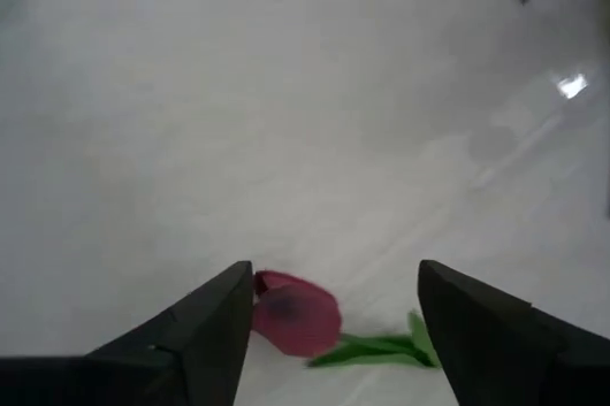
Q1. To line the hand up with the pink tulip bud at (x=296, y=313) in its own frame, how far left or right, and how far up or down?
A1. left 1.4 cm / down 4.3 cm

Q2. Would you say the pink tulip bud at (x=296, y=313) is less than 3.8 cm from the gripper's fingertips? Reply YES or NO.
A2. NO

